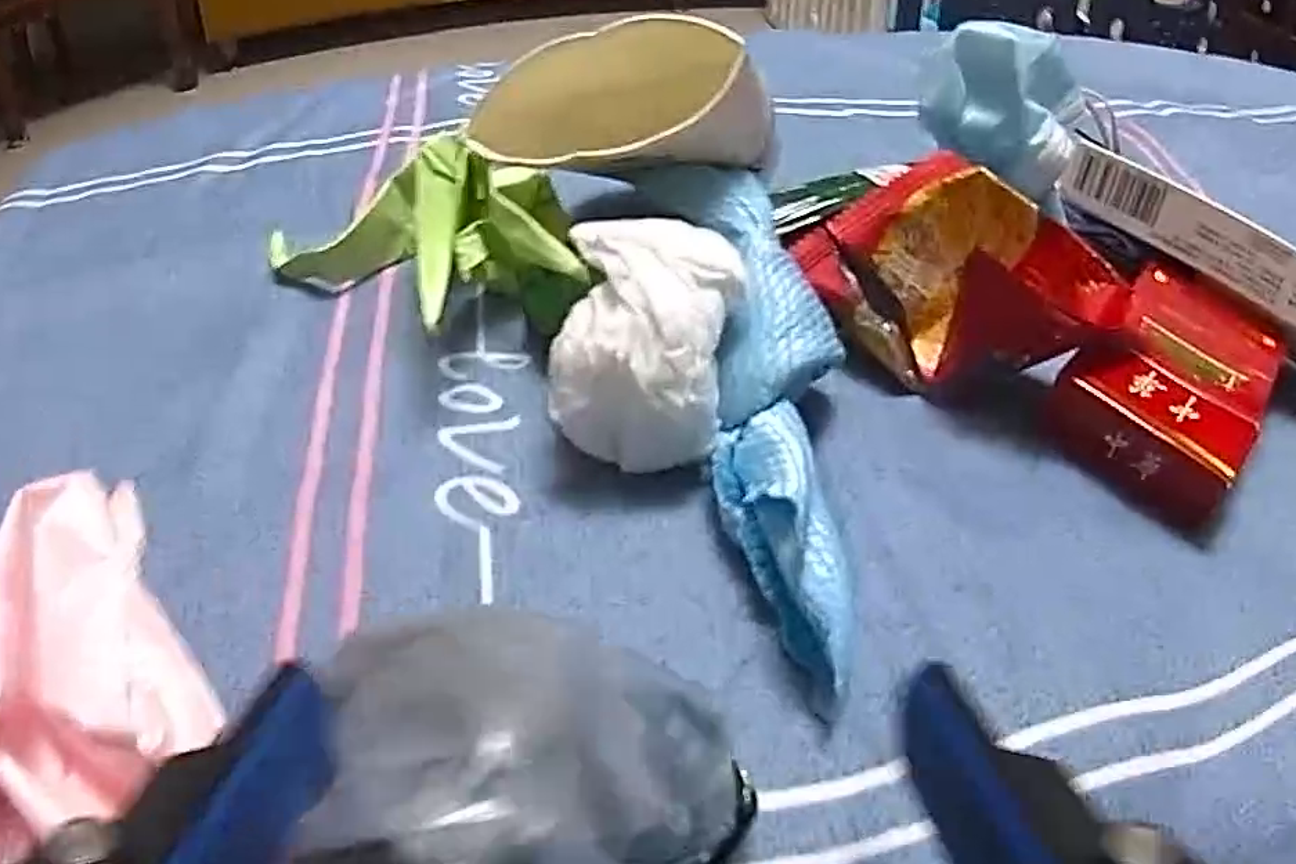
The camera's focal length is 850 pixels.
Express, in the camera's frame, the shift needed to bring the white wad @ column 645, row 358 to the location of the blue cloth @ column 783, row 531: left/right, up/down, forward/back. (Unit: cm) Use signs: + is right and down and forward.
(+2.7, +3.6, -1.3)

To get to the long white box @ column 1226, row 241, must the pink bag @ column 64, row 669 move right or left in the picture?
right

In the image, to move the white wad @ column 645, row 358 to the paper cup @ column 631, row 96, is the direction down or up?
up

Image-space vertical direction needed to move the pink bag @ column 64, row 669 onto the white wad @ column 645, row 358: up or down?
up

Would the blue cloth @ column 783, row 531 turn out narrow enough for fingers spreading to 1cm? Write 1 for yes and 0 for no.
0

If the robot picked up the blue cloth @ column 783, row 531, would it need to carry it left or right to reach the green wrapper @ column 465, row 227?
left

The location of the green wrapper @ column 465, row 227: how do I move the paper cup @ column 631, row 96 there, using the camera's left/right, up/down and forward/back? (Unit: cm) Positive means right and down and forward.
(-4.7, +3.2, +1.9)

